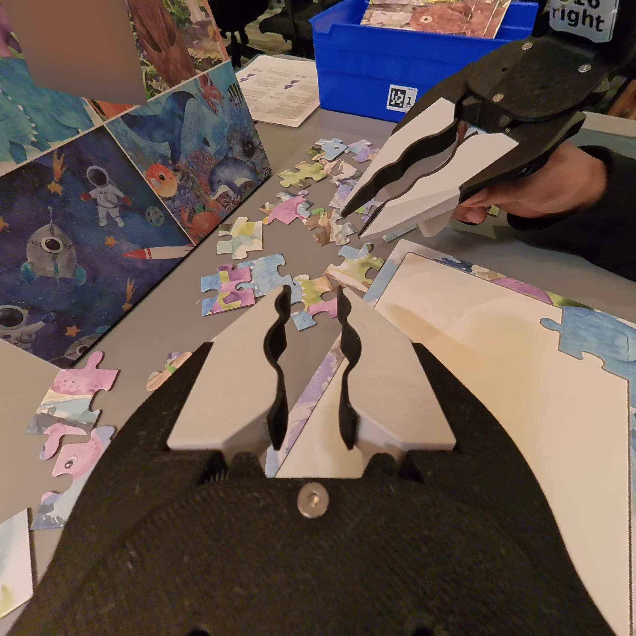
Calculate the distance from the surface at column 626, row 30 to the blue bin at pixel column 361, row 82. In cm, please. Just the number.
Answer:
34.0
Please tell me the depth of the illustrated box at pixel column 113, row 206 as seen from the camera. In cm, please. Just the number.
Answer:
21.0
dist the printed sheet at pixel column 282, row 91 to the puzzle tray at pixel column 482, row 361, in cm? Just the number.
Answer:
56.3
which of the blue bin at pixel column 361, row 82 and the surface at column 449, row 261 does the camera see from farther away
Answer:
blue bin at pixel column 361, row 82
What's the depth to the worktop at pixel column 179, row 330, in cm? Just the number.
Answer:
22.5
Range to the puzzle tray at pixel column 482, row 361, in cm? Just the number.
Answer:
20.6
